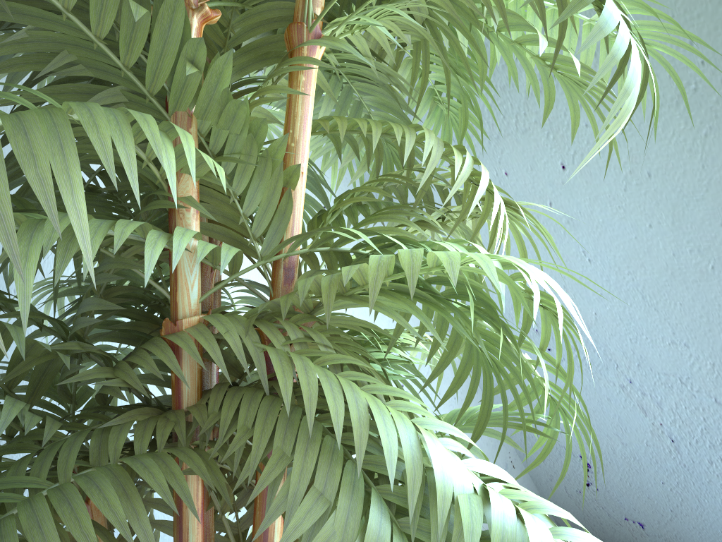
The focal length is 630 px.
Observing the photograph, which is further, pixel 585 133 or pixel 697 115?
pixel 585 133

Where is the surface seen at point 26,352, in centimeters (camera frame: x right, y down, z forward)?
(-25, 6, 46)

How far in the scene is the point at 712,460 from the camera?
5.37 feet

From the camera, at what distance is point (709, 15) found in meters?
1.01

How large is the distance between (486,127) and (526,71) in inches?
31.5

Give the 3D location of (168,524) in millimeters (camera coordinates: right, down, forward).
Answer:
(-178, 235, 580)

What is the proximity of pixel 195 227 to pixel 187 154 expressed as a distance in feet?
0.36

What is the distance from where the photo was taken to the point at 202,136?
0.50m

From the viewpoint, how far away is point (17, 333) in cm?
41

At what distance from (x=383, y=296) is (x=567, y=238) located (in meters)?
1.12

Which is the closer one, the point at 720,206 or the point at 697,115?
the point at 697,115

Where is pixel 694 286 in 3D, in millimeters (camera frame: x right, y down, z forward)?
(720, 34, 1351)

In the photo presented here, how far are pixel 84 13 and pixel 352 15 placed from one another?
21 cm

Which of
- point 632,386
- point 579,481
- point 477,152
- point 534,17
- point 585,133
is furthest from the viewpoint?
point 579,481

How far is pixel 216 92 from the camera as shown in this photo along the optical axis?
0.47m

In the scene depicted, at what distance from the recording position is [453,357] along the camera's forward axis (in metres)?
0.63

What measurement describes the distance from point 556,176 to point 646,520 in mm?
1267

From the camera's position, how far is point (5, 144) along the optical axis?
62 centimetres

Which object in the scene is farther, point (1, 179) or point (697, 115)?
point (697, 115)

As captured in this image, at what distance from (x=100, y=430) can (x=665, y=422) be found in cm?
160

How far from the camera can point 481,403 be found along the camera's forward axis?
61 cm

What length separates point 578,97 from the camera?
666mm

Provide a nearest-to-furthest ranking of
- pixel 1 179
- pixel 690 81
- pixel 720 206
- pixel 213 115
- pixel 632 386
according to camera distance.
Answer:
pixel 1 179
pixel 213 115
pixel 690 81
pixel 720 206
pixel 632 386
